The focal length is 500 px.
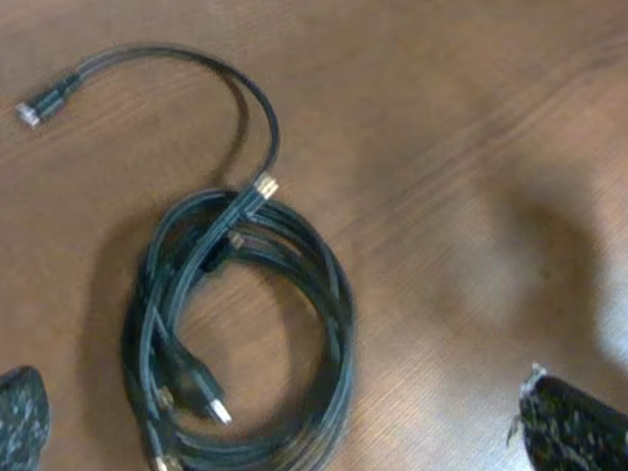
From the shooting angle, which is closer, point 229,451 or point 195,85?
point 229,451

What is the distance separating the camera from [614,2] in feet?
1.63

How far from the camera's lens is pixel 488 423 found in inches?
11.69

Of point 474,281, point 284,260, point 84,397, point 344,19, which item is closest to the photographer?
point 84,397

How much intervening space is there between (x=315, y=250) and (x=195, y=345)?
3.52 inches

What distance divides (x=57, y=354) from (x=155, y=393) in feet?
0.19

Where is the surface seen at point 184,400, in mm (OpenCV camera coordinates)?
(-68, 86, 262)

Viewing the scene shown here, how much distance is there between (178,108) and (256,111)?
0.177 feet

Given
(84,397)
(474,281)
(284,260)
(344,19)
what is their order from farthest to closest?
(344,19)
(474,281)
(284,260)
(84,397)

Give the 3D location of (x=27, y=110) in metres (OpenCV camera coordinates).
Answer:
(-0.182, -0.079, 0.307)

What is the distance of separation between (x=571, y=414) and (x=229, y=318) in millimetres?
223

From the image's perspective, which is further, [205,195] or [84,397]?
[205,195]

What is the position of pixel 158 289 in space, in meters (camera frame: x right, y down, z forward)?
(-0.084, 0.029, 0.269)

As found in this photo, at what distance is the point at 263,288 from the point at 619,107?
1.154 ft

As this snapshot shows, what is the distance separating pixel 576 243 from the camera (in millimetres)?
364

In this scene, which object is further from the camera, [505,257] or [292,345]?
[505,257]

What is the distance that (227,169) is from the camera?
12.86 inches

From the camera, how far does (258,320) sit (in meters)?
0.29

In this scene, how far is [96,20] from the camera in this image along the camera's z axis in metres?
0.35

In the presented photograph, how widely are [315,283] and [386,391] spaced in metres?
0.07

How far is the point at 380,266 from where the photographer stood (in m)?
0.32

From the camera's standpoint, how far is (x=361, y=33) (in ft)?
1.32

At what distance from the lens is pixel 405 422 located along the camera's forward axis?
287 millimetres
